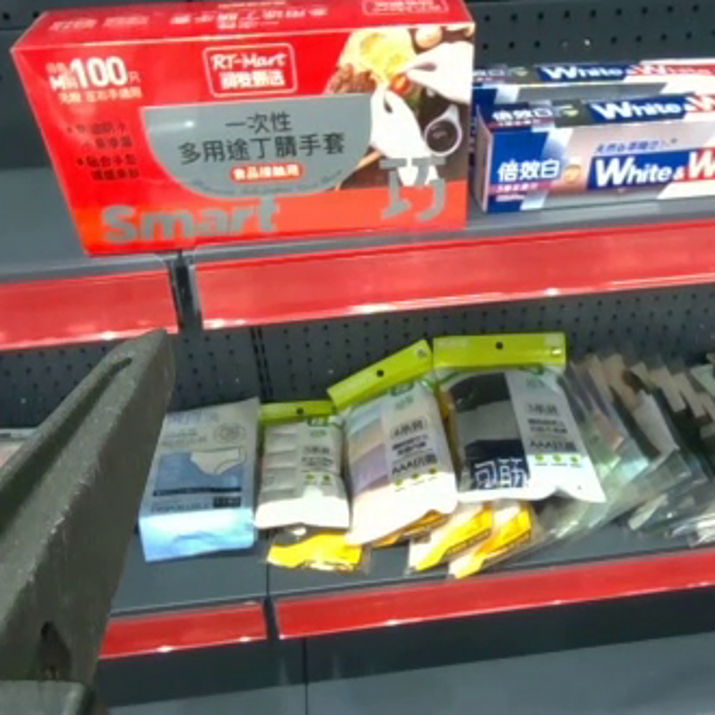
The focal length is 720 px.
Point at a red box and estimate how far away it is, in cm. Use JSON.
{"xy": [250, 118], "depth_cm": 38.1}
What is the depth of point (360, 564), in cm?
72.5
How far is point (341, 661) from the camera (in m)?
1.018
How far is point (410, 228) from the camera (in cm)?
42.7
